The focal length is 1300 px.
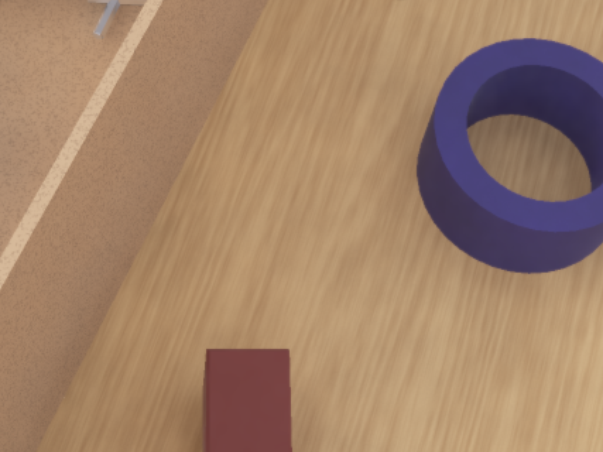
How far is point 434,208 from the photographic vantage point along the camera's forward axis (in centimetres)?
64.3

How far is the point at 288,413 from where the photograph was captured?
543 mm

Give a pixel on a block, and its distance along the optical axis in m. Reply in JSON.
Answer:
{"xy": [246, 420], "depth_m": 0.539}

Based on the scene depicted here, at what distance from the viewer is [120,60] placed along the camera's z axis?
47.5 centimetres

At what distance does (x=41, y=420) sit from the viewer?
1.863 feet

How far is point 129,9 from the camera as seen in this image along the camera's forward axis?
685 mm

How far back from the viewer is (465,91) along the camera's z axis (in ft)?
2.066

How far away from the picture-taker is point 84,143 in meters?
0.461

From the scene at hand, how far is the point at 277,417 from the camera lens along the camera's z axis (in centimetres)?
54.1
